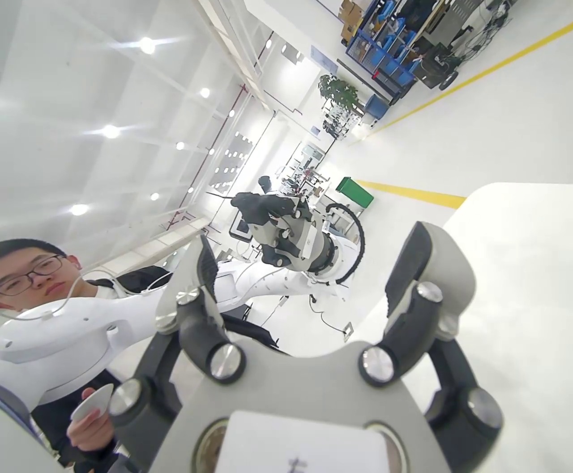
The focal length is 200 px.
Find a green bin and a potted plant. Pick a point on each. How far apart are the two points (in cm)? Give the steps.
Green bin: pixel (349, 187), depth ~ 272.2 cm
Potted plant: pixel (335, 89), depth ~ 578.7 cm
Gap in the image plane ~ 340.0 cm
Depth gap = 578.7 - 272.2 = 306.5 cm
Straight-line distance = sqrt(gap in the image plane**2 + depth gap**2) = sqrt(340.0**2 + 306.5**2) = 457.8 cm
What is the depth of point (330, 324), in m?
2.100
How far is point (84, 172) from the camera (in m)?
6.222
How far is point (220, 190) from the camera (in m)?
9.561
